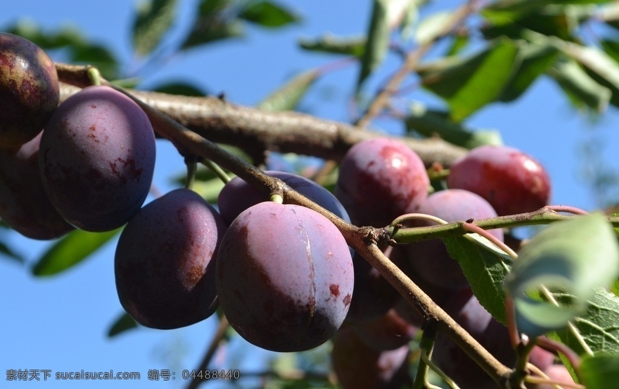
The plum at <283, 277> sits 277 mm from the camera.
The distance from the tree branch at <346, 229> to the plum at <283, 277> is 28 mm.
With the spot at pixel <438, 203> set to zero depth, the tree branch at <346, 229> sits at -71 mm.
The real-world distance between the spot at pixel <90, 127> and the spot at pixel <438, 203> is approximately 135 mm.
